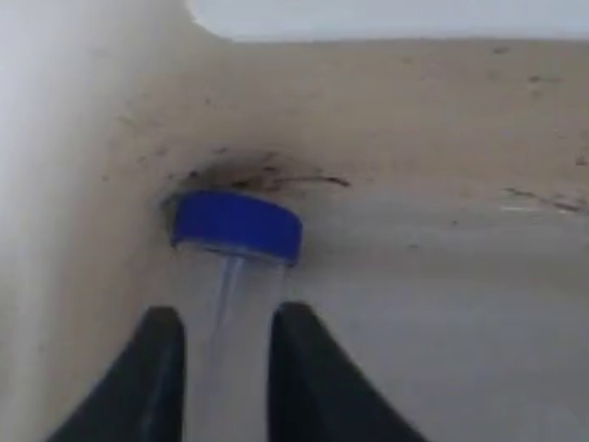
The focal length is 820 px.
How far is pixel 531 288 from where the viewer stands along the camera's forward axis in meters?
0.22

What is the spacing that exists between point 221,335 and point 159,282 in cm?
2.3

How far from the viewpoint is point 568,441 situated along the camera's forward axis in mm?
211

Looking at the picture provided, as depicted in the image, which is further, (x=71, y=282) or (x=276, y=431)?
(x=71, y=282)

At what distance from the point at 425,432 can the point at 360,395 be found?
13.0 cm

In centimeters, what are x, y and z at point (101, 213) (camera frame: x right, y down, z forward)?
(-4.4, -0.2, 18.7)

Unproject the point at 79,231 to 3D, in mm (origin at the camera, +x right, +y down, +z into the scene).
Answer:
(-48, 3, 183)

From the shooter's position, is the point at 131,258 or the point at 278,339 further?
the point at 131,258

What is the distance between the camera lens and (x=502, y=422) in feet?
0.70

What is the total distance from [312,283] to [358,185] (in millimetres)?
31

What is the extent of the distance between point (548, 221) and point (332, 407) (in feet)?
0.47

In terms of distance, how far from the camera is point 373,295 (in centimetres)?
22.7

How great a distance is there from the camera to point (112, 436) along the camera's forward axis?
0.270 ft

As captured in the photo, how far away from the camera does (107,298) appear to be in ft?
0.68

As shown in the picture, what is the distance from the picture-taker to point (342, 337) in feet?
0.75

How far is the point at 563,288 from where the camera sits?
0.22 m

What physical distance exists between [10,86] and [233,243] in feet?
0.27

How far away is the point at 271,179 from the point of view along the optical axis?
0.22 m

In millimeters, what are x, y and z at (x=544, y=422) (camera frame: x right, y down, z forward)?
(60, 48, 213)

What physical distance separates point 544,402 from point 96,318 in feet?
0.37
